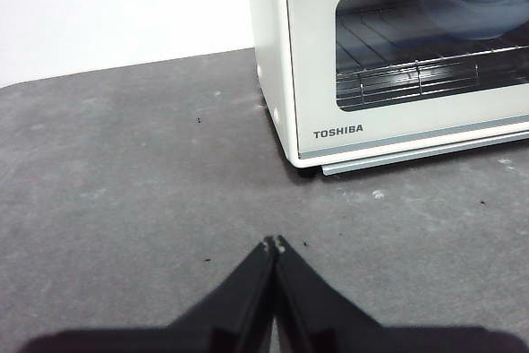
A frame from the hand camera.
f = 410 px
**How do I reposition the tool tip sideways and up or down so it's aimed at the blue bowl located at x=482, y=7? [centimeters]**
Right 15.2 cm, up 7.6 cm.

**What is the remaining forward travel for the fingers to reach the blue bowl located at x=482, y=7? [centimeters]**
21.5 cm.

